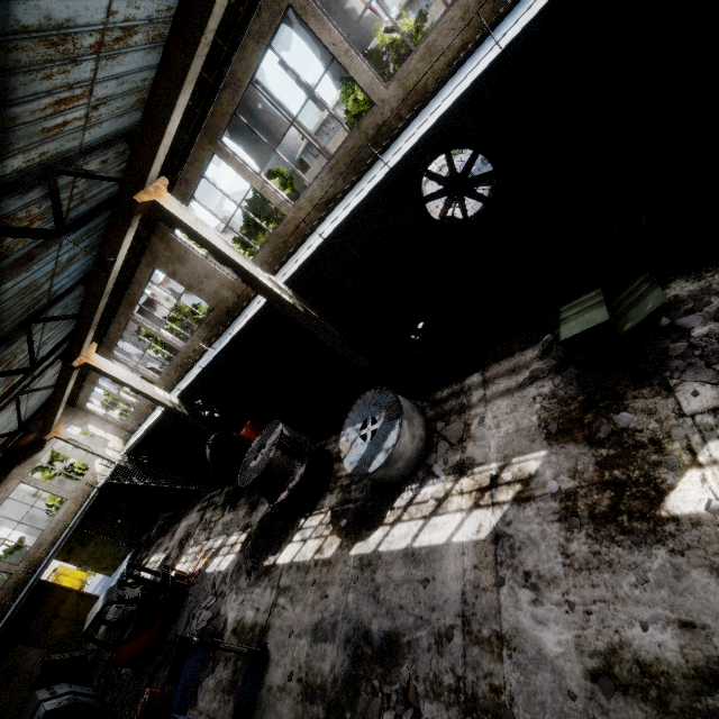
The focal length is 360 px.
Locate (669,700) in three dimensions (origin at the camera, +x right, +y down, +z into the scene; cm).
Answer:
(293, 322, 340)

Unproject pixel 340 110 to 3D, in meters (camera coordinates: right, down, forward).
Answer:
(-2.42, -32.42, 46.84)

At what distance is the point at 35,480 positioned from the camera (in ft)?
70.4

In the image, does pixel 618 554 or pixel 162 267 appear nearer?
pixel 618 554

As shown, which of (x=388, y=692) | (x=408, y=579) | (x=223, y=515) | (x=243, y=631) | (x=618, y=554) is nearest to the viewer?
(x=618, y=554)

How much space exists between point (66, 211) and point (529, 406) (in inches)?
499

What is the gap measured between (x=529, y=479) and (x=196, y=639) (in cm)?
719

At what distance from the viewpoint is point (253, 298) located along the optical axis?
1413cm

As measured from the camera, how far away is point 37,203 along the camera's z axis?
28.1 ft

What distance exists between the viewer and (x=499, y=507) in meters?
5.81

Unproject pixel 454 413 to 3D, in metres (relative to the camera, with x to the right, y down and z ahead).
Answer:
(2.07, 1.19, 7.85)

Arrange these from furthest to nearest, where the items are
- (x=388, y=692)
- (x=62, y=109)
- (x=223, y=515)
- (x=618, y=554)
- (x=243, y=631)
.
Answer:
(x=223, y=515)
(x=243, y=631)
(x=62, y=109)
(x=388, y=692)
(x=618, y=554)

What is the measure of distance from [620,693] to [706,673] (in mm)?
809

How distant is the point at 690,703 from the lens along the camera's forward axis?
130 inches

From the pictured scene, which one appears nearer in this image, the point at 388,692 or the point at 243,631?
the point at 388,692

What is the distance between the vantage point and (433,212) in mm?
10539

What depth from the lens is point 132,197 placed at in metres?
7.95

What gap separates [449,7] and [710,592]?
10434mm

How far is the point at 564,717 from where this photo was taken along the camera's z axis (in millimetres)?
3865

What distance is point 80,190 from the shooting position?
9.79 metres

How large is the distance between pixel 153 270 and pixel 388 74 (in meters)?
16.8

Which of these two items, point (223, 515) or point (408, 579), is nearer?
point (408, 579)

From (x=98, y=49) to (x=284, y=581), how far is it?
12181 millimetres
